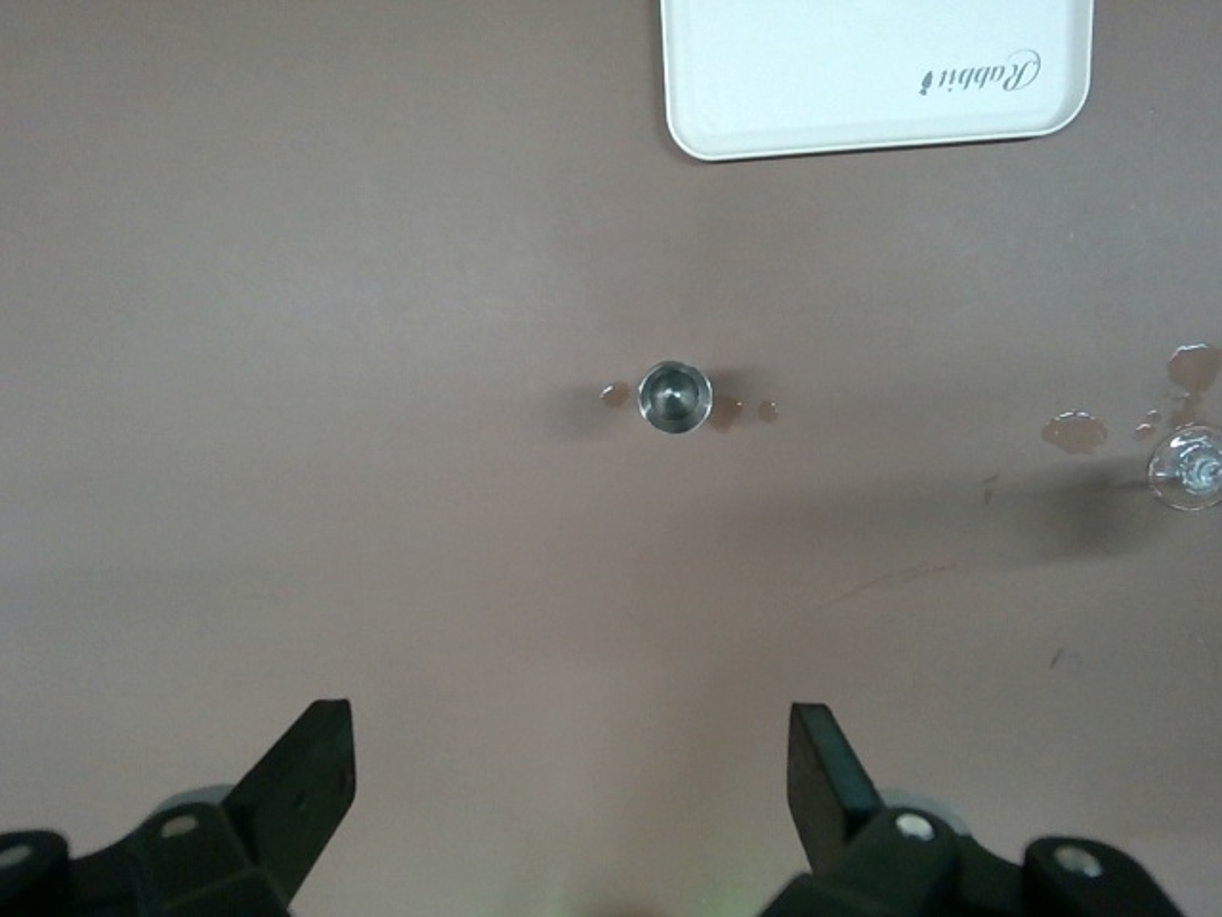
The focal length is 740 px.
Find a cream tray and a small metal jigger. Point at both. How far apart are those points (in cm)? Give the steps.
Cream tray: at (764, 98), depth ≈ 55.3 cm
Small metal jigger: at (673, 400), depth ≈ 59.3 cm
Difference in the image plane ≈ 23.3 cm
Depth difference = 59.3 - 55.3 = 4.0 cm
Distance = √(difference in the image plane² + depth difference²) = √(23.3² + 4.0²) = 23.6 cm
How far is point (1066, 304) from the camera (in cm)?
57.3
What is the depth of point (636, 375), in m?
0.596
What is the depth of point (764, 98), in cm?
55.3
